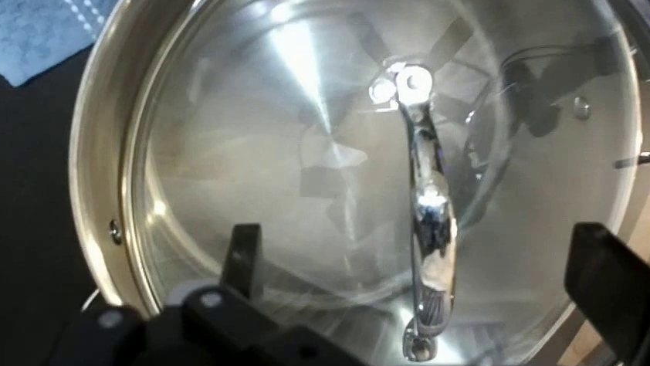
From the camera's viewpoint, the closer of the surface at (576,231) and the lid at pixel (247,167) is the surface at (576,231).
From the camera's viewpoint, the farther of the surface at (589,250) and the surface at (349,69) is the surface at (349,69).
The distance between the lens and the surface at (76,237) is 344 millimetres.
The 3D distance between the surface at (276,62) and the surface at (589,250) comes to 207 millimetres.
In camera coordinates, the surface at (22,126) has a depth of 321 millimetres.
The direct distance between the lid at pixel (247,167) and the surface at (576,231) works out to 205 millimetres.
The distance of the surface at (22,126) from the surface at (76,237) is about 73 millimetres.
